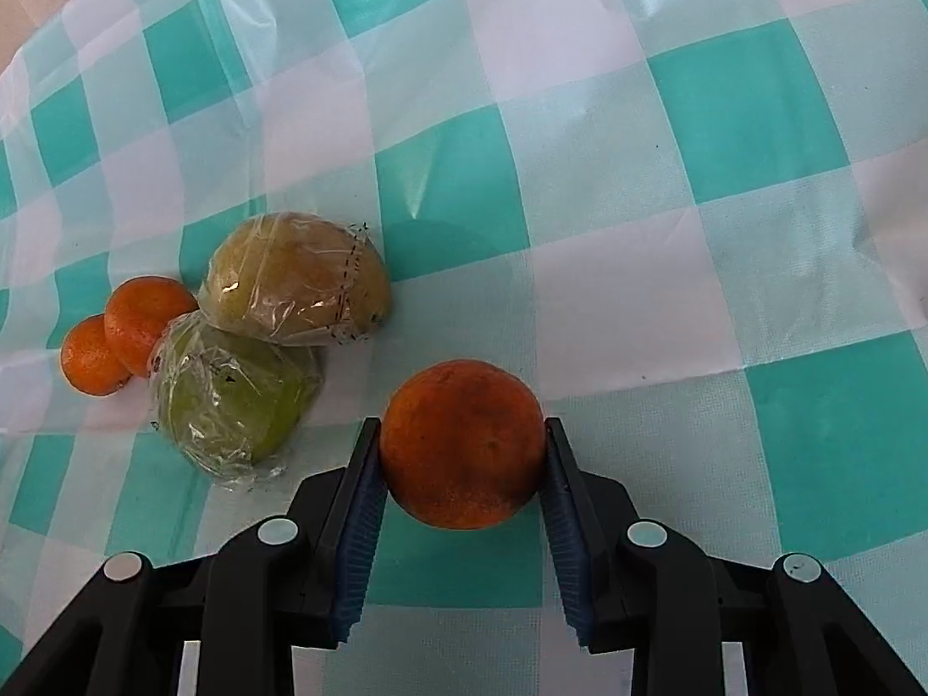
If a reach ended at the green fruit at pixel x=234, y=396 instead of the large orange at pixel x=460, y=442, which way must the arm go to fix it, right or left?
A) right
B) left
A) right
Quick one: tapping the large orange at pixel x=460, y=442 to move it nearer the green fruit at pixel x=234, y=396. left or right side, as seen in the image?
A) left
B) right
B) right
